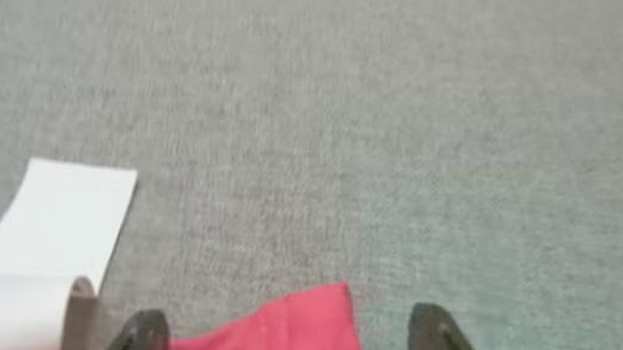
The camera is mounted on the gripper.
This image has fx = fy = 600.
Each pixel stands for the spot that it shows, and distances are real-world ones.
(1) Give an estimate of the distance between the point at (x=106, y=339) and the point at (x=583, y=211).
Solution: roughly 11 cm
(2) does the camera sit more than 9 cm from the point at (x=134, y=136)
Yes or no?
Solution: yes
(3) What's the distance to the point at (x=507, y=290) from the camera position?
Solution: roughly 13 cm
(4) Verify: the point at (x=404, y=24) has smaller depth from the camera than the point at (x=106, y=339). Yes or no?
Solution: no
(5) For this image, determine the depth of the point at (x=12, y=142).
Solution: roughly 14 cm
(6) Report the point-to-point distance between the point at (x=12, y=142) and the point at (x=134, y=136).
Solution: roughly 3 cm
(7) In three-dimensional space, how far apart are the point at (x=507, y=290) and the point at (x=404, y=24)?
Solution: roughly 10 cm
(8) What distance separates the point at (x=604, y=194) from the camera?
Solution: roughly 15 cm
